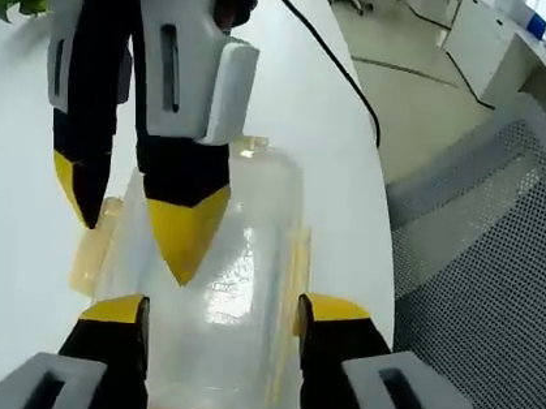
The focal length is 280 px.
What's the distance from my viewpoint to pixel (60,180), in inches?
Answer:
4.3 inches
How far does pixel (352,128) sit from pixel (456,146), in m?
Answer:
0.131 metres
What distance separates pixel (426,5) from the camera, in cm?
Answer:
236.7 centimetres
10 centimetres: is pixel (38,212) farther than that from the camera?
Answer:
Yes
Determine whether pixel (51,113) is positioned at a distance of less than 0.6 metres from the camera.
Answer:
Yes
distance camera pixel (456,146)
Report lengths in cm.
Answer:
20.2 centimetres
